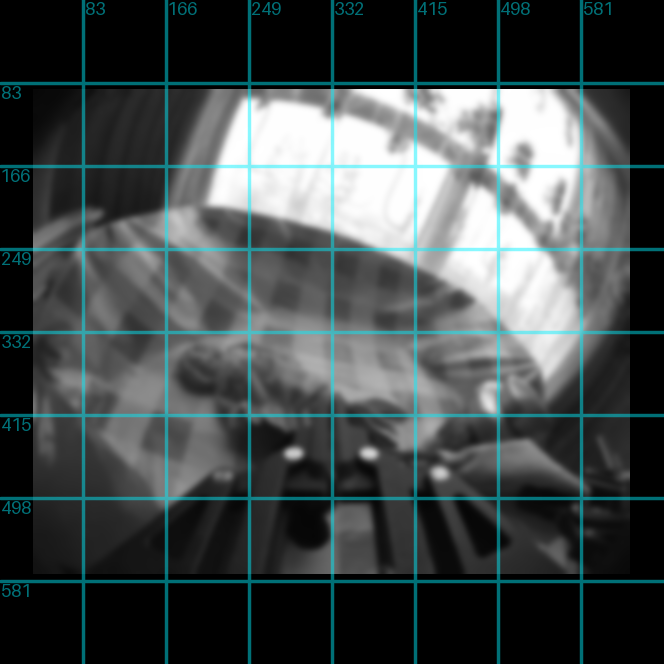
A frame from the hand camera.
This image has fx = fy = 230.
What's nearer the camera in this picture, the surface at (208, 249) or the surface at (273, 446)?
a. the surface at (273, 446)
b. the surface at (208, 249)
a
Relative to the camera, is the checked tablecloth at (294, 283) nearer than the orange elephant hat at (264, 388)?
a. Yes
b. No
b
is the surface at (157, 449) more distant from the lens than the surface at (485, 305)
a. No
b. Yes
a
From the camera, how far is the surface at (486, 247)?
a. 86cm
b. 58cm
b
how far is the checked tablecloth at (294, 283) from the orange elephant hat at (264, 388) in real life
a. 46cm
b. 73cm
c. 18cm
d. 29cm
d
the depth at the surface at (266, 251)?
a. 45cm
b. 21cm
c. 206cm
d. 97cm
a
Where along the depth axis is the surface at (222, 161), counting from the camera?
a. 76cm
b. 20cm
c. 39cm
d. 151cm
c
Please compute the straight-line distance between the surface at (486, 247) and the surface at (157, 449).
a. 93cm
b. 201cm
a
